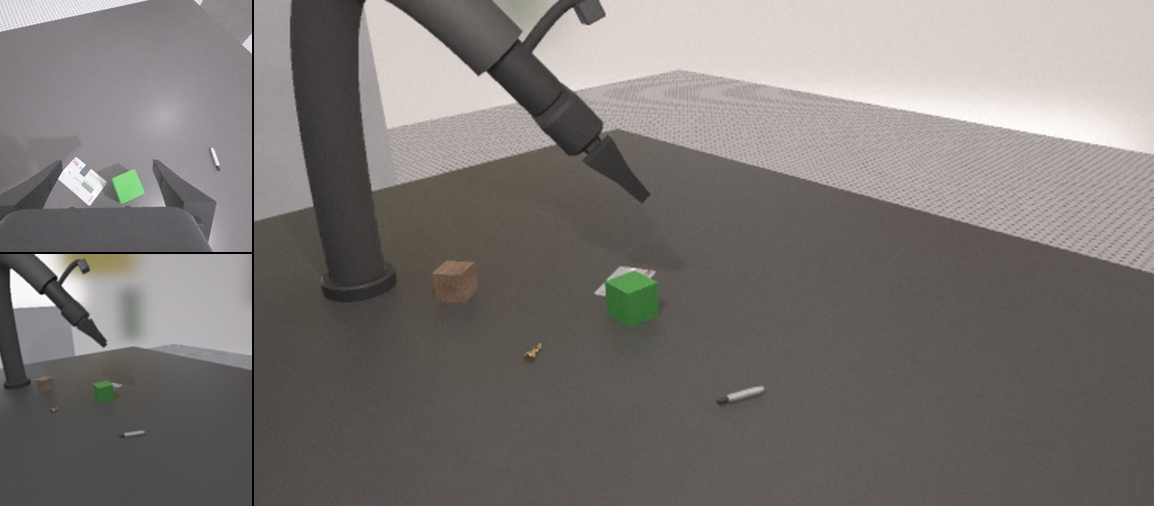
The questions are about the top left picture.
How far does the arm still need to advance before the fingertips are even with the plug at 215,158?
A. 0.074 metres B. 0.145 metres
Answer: B
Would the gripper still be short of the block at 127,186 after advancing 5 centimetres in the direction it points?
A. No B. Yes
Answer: B
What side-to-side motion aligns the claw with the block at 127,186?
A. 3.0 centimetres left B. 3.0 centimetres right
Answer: B
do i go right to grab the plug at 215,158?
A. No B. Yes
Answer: B
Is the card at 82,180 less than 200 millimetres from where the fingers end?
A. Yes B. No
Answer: A
